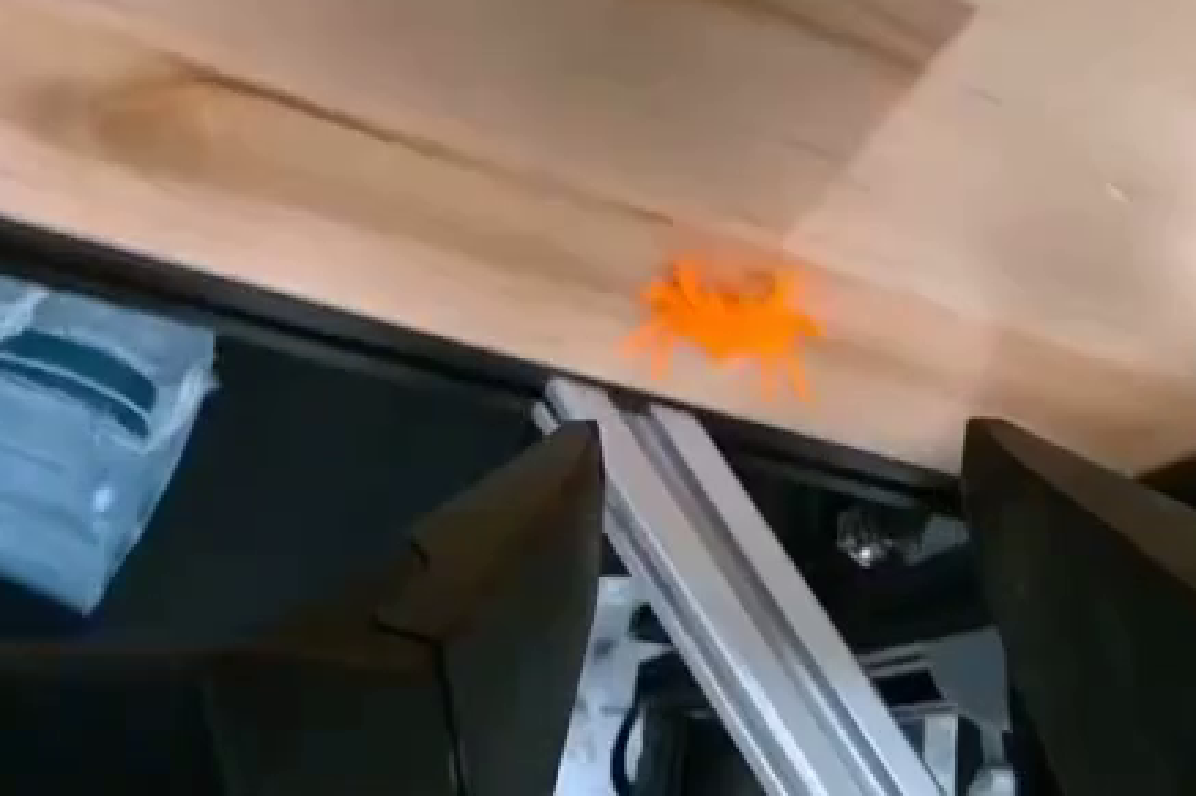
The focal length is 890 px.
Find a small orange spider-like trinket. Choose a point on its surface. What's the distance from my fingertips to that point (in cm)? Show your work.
Where the fingertips would meet: at (797, 453), depth ≈ 10.9 cm
Small orange spider-like trinket: at (740, 318), depth ≈ 12.8 cm
Ahead = object depth - fingertip depth = 12.8 - 10.9 = 1.9 cm
Right of the fingertips ≈ -0.6 cm
Down from the fingertips ≈ -1.6 cm
Total distance = √(ahead² + right² + down²) = √(1.9² + (-0.6)² + (-1.6)²) = 2.6 cm
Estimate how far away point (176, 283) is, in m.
0.140
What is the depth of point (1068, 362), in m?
0.127
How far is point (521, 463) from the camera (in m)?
0.091
